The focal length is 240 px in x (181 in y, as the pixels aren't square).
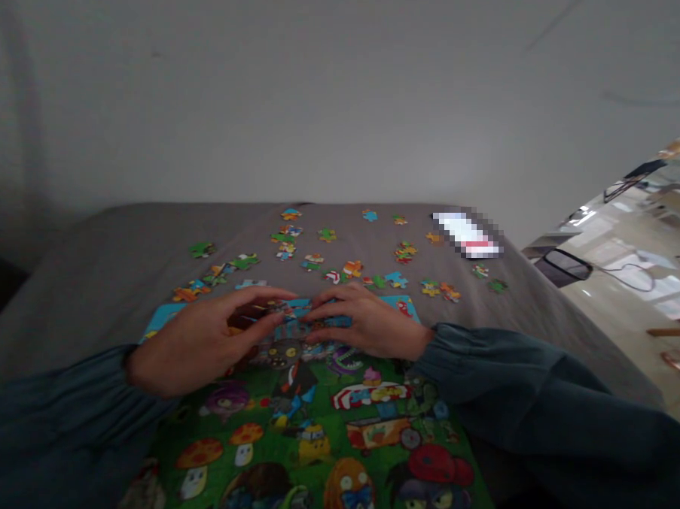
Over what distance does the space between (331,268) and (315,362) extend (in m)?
0.159

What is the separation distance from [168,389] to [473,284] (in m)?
0.384

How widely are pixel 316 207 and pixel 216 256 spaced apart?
0.693ft

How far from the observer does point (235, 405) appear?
224mm

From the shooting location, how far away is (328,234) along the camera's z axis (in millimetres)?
411

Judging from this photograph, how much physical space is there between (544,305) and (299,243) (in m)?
0.404

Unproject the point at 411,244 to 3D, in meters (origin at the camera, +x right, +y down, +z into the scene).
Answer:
(0.130, -0.025, 0.419)

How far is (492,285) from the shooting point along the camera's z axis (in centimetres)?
36.8

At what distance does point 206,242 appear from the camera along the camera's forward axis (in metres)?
0.361

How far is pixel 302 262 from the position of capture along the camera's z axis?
36.0 cm

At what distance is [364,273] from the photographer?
0.359m

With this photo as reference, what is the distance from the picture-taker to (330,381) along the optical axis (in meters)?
0.244

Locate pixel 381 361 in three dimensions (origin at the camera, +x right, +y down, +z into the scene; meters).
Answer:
(0.046, 0.156, 0.263)

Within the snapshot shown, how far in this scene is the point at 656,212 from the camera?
9.626 ft

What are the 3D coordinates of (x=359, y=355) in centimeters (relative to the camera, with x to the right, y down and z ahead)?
(2.3, 14.8, 26.7)

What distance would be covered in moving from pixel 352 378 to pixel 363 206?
38.8 cm

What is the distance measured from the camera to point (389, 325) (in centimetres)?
23.1
